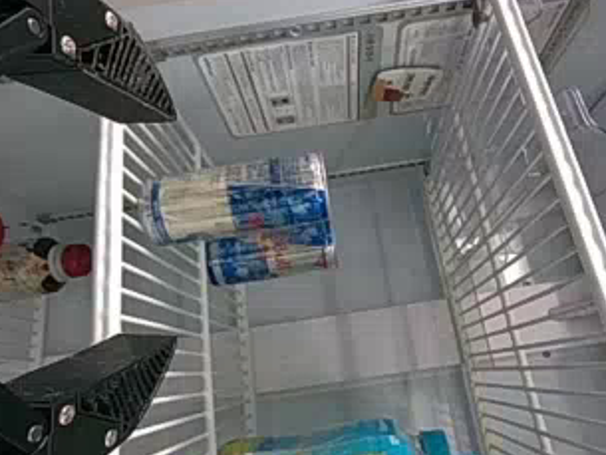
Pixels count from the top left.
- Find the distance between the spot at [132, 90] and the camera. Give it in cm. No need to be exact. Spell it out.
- Fifteen centimetres.
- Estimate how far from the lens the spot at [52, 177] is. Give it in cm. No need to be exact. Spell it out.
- Fifty-three centimetres.
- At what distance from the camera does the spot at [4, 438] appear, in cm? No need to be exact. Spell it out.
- Ten centimetres.
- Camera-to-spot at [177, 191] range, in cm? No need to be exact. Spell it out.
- Thirty-one centimetres.
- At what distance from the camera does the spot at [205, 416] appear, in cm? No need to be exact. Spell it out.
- Thirty-nine centimetres.
